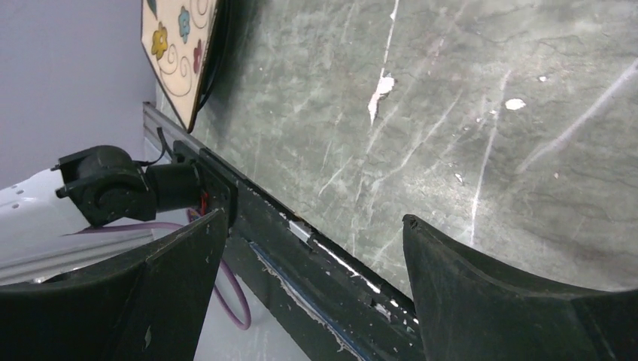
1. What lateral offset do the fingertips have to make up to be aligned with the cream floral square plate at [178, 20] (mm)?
About 168 mm left, I think.
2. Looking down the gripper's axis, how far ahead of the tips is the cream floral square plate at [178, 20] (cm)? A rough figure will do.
31 cm from the fingertips.
